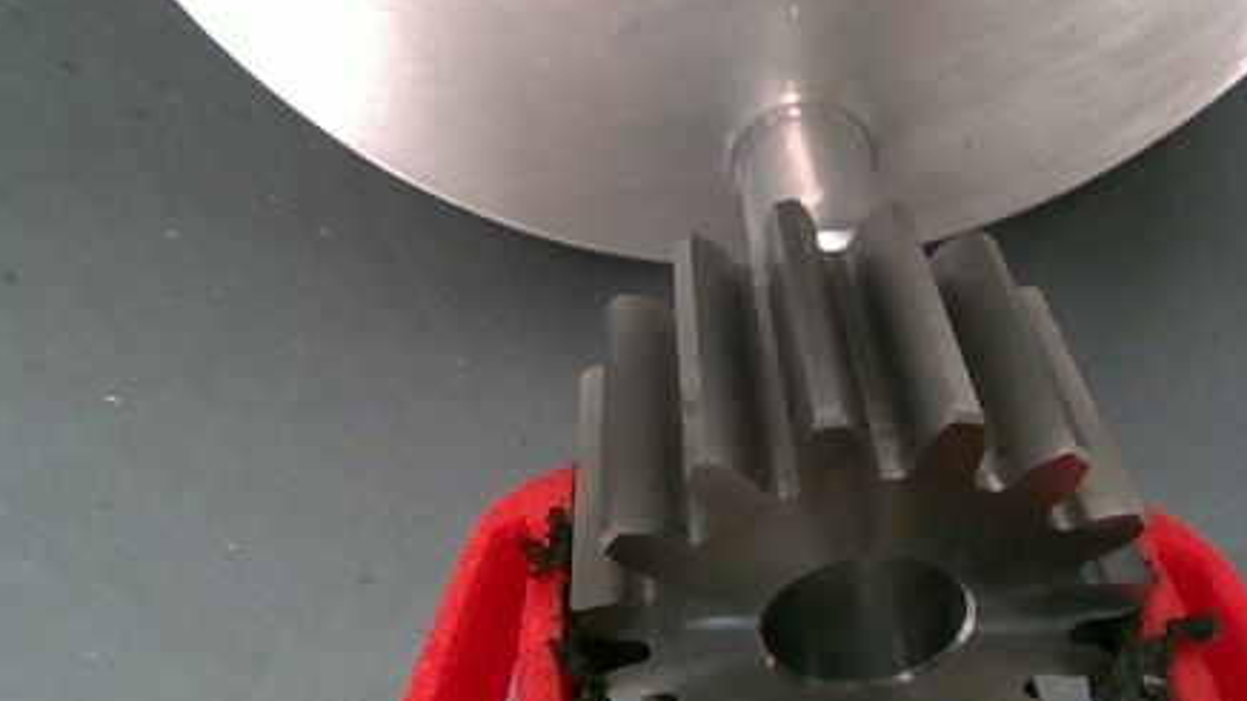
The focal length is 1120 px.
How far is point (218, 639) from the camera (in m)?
0.177
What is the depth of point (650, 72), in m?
0.119
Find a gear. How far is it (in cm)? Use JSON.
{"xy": [859, 519], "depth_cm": 7.3}
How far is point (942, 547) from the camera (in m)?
0.075
